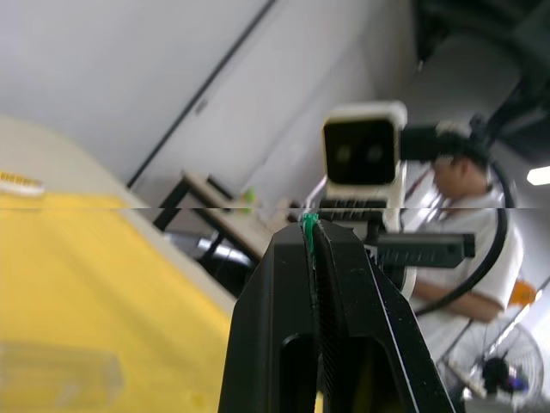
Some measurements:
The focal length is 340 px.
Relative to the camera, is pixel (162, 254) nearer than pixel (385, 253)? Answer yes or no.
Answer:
No
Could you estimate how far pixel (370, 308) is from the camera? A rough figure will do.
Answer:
0.06 m
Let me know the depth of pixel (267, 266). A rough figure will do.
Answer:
0.07 m
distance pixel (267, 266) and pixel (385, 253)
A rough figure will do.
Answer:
0.13 m
